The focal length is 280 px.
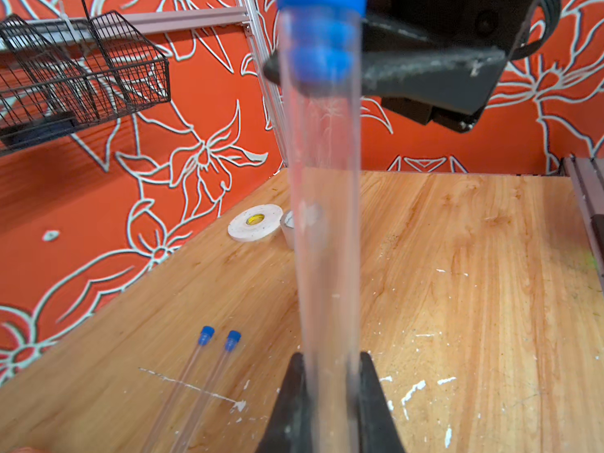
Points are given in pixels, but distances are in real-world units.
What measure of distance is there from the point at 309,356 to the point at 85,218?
0.606 meters

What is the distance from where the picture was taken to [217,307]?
0.458m

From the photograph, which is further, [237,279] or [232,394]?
[237,279]

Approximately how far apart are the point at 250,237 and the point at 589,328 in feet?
1.729

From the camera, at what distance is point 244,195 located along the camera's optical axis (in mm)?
819

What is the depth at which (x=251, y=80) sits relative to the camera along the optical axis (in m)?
0.782

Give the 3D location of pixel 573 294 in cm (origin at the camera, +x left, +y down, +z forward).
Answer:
(-32.4, 7.7, 29.3)

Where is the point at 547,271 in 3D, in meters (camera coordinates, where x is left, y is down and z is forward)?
(-0.322, 0.056, 0.326)

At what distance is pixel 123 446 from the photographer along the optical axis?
1.089 feet

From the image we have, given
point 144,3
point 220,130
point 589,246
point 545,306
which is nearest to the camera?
point 545,306

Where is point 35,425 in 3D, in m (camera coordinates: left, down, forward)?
(0.314, 0.222, 0.390)

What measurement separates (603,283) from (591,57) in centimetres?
39.2

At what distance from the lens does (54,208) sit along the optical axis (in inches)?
19.96

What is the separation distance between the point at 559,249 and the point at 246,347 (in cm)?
44.9

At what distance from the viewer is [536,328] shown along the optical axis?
278 mm

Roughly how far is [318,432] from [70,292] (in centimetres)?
61.7

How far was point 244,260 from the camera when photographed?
0.539m

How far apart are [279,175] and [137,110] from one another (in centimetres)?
41.9

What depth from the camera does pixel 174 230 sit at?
0.668 meters

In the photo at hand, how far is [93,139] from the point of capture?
1.740ft

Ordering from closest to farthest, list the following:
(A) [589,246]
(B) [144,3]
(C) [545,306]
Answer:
(C) [545,306] → (A) [589,246] → (B) [144,3]

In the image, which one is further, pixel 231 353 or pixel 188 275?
pixel 188 275

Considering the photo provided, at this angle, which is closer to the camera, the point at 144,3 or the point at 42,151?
the point at 42,151
